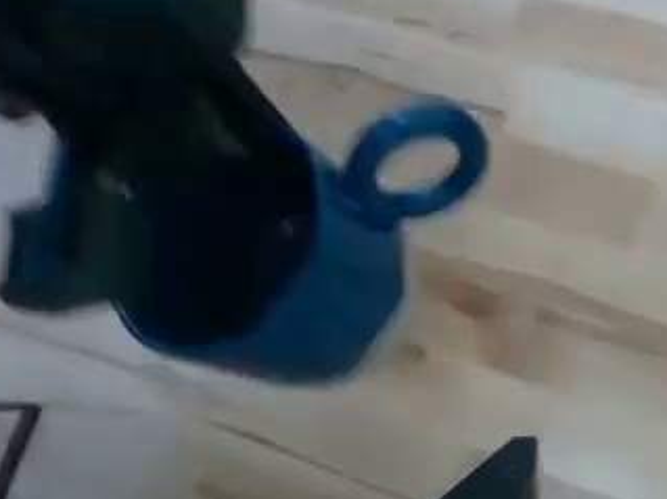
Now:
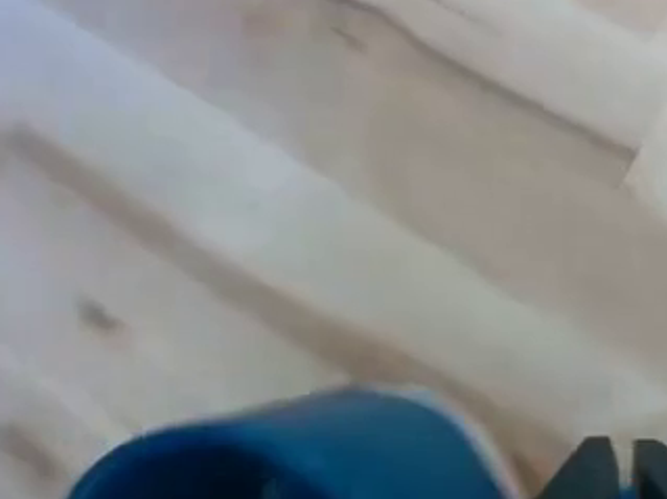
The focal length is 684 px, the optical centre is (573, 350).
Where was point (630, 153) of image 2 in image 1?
[503, 112]
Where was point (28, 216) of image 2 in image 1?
hidden
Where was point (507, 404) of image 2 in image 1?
[461, 257]
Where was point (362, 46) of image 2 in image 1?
[347, 87]
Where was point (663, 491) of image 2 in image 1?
on the gripper
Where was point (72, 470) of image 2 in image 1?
[188, 375]
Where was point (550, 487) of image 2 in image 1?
on the gripper
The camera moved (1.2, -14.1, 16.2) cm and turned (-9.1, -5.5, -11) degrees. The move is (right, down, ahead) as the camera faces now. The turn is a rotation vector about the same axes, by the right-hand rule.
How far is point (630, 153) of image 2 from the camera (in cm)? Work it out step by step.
In image 1: (503, 112)
Lens distortion: small
With the camera's turn undone = (503, 112) rotated by (9.1, 5.5, 11) degrees = (627, -20)
Shift in y = -20 - 153 = -173 px
Pixels from centre = -20 - 350 = -370 px
Depth = (focal length · move down - pixels from centre · move ahead) / shift = (684 · (-14.1) - (-370) · 16.2) / (-173) = (-9644.4 - (-5994)) / (-173) = -3650.4 / (-173) = 21.1 cm
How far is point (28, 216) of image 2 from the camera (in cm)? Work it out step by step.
In image 1: hidden, so can't triangulate
Depth by eye ≈ 26.6 cm
